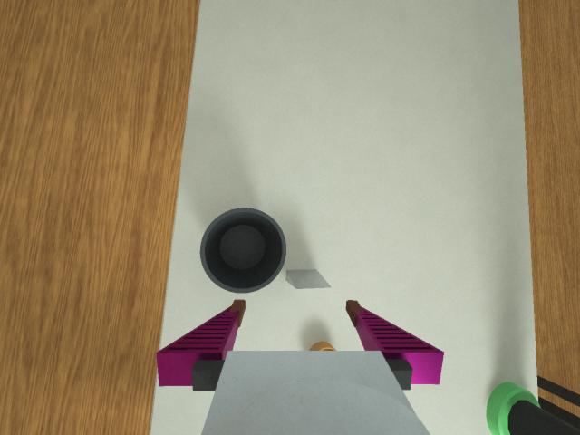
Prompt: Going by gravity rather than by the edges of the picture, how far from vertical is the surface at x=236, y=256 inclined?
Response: 90 degrees

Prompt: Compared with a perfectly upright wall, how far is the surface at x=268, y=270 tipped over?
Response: 5 degrees

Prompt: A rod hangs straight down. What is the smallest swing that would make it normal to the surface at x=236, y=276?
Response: 81 degrees

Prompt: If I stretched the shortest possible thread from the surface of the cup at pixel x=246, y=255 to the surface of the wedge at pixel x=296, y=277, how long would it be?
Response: 1.2 in

